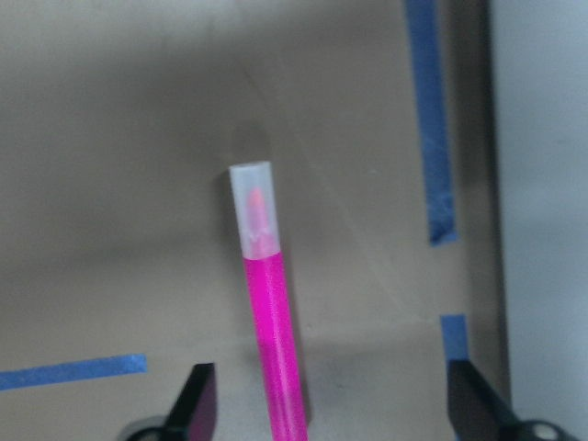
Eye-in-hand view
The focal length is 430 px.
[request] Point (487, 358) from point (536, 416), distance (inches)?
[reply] 1.2
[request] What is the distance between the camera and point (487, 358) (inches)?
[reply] 7.2
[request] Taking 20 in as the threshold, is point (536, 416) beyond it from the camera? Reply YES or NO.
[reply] NO
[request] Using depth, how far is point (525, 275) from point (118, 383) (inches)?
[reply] 7.4
